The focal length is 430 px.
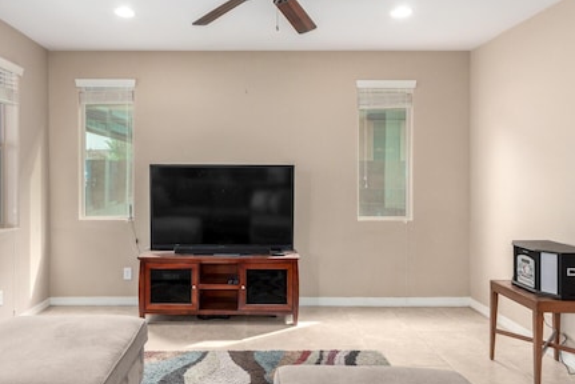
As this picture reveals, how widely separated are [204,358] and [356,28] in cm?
296

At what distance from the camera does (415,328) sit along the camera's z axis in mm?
3920

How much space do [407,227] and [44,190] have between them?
372 cm

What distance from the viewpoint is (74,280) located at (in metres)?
4.22

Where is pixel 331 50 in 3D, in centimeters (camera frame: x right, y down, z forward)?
(43, -144, 437)

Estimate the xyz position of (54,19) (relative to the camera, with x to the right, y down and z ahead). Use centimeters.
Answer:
(-193, -143, 333)

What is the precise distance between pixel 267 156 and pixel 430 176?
5.55ft

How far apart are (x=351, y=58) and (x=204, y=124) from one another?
1.66 metres

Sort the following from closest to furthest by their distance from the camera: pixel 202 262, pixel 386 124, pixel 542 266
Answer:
pixel 542 266 < pixel 202 262 < pixel 386 124

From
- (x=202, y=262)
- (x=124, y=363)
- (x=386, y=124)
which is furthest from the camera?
(x=386, y=124)

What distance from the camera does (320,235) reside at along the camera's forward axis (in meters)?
4.45

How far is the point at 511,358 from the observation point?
3.36m

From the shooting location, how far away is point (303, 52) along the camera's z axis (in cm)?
441

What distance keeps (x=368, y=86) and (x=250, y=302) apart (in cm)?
246

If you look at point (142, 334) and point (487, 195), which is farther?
point (487, 195)

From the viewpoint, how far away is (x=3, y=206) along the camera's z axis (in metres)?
3.54

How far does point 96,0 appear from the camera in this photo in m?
2.99

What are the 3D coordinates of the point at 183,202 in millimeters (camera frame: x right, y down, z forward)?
(-984, 93, 3934)

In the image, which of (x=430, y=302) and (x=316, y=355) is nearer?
(x=316, y=355)

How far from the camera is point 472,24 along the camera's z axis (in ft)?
12.4

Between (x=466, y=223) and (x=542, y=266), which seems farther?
(x=466, y=223)

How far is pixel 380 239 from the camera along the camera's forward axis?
4520 millimetres

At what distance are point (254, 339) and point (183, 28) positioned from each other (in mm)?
2703
